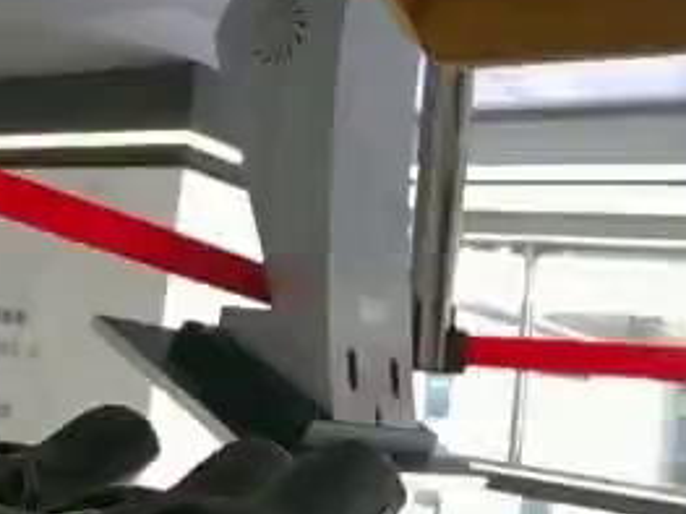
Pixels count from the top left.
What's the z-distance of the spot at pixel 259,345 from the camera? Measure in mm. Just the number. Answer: 1332
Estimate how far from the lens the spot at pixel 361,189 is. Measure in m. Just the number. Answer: 1.378
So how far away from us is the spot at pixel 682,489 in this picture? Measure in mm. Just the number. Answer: 3346
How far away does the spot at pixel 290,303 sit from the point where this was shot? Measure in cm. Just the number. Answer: 132.0
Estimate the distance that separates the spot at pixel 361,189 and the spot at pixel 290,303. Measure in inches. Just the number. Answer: 6.6
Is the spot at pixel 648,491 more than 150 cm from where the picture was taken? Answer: Yes
